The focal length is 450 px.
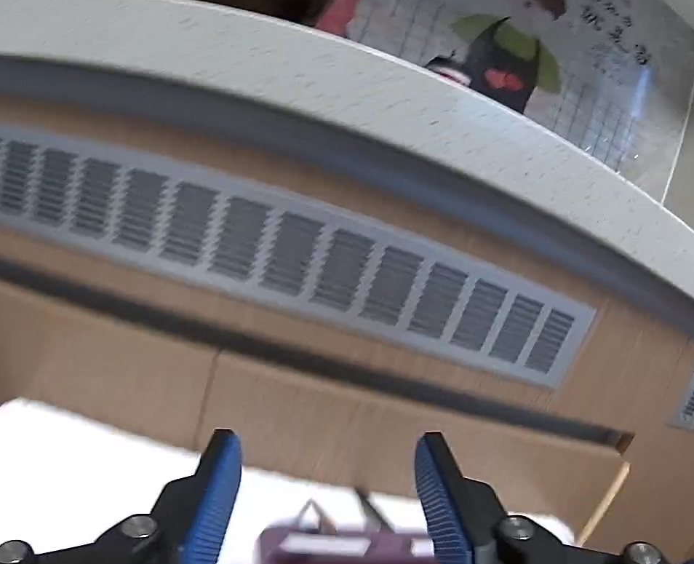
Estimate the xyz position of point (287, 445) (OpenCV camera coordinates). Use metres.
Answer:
(-0.049, 0.135, 0.354)

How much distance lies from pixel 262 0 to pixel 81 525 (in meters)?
0.525

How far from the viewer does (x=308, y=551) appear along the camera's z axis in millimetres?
172

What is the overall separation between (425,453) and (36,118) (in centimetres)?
33.1

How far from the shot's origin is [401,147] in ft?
0.887

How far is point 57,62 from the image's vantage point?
0.760ft

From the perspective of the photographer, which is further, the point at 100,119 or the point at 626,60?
the point at 626,60

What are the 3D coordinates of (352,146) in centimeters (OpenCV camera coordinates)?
(0.4, -9.0, 28.8)

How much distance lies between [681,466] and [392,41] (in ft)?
2.805

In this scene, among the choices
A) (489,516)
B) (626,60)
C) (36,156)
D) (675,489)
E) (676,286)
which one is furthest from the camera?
(626,60)

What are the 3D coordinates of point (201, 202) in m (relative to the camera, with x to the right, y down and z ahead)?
(-0.097, -0.055, 0.288)

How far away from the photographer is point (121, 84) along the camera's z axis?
10.13 inches

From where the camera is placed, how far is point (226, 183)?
0.287m

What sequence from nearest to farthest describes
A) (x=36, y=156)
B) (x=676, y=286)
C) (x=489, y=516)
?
1. (x=489, y=516)
2. (x=36, y=156)
3. (x=676, y=286)

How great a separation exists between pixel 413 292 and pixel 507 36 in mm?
754

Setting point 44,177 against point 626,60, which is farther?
point 626,60

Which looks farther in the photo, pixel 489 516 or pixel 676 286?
pixel 676 286

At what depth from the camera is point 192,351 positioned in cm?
32.3

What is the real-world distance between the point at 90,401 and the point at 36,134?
8.68 inches

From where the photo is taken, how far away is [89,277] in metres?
0.293

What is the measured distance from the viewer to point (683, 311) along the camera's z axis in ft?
1.176

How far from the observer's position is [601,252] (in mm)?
331

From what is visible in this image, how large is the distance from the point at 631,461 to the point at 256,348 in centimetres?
43.4
